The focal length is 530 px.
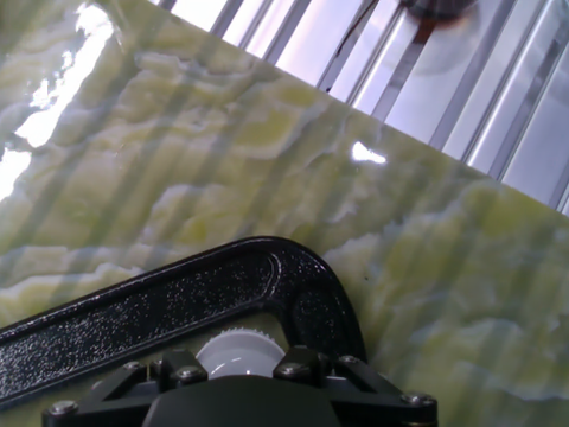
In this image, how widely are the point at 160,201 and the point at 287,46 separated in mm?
130

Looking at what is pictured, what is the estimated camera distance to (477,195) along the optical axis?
0.336 meters

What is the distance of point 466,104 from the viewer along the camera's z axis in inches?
13.66

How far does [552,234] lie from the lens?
33.3 centimetres

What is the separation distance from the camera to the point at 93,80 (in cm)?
34.2

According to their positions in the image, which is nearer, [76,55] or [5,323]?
[5,323]

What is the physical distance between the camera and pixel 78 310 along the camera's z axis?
1.008 feet

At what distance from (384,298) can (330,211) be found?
0.061 metres

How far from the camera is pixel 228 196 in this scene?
332 millimetres

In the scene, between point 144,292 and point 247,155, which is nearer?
point 144,292

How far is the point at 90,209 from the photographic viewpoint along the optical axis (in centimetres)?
32.9

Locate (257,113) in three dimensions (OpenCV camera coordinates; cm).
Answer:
(-1.7, -6.4, 34.2)

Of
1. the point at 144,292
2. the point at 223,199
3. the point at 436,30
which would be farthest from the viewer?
the point at 436,30

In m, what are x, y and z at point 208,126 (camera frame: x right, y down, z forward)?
(-0.049, -0.056, 0.340)

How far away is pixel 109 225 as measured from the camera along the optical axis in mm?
328

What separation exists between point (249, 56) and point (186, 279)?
150 mm

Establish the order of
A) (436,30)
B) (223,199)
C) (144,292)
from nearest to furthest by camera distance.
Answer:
(144,292)
(223,199)
(436,30)

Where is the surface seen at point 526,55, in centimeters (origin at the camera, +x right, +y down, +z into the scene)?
(15.4, -10.1, 35.4)

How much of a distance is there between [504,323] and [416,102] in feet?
0.470

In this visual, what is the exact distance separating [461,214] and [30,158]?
272mm

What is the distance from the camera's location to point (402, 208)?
334 millimetres

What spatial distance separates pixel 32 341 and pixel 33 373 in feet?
0.059
